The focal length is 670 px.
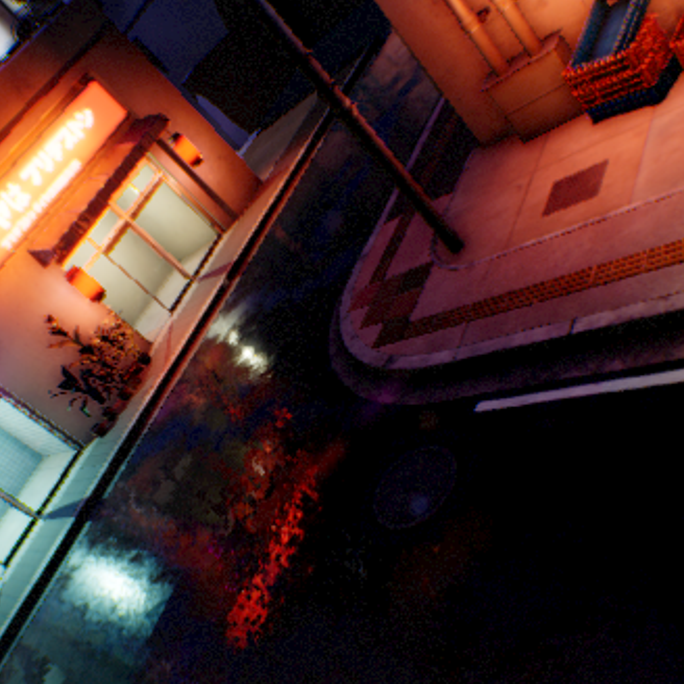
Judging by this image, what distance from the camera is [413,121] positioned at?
15011 mm

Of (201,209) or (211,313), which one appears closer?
(211,313)

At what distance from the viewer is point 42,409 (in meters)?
14.5

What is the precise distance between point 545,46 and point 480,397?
4.88 m

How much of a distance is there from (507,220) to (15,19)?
14.2 m

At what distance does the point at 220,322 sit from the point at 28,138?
667 cm

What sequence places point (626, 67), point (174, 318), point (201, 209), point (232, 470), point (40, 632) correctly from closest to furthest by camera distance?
point (626, 67)
point (232, 470)
point (40, 632)
point (174, 318)
point (201, 209)

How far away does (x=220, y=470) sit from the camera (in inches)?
403

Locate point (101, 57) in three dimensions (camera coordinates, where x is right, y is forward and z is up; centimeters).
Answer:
(-629, 1725, 726)

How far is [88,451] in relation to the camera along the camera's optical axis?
14778mm

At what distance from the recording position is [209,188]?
1882 cm

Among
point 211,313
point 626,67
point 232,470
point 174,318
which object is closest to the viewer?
point 626,67

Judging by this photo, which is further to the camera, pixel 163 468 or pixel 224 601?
pixel 163 468

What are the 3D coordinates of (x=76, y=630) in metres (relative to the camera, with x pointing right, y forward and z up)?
(-4.25, 9.82, -4.61)

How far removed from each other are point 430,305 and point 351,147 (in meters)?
9.24

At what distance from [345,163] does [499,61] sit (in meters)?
7.21

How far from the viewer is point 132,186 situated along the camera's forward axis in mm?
17616

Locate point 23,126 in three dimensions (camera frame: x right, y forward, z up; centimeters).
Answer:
(-753, 1537, 503)

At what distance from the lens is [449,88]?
10479 mm

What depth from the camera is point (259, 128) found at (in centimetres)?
2691

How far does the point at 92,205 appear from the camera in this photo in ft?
51.0

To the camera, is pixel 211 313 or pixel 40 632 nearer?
pixel 40 632

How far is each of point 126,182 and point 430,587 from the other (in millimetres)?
14677
